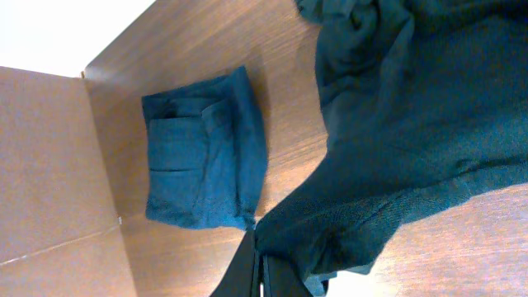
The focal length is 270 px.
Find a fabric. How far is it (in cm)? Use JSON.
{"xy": [208, 153], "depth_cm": 45.0}
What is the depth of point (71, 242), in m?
0.58
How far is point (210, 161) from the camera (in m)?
0.43
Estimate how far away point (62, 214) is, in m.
0.58
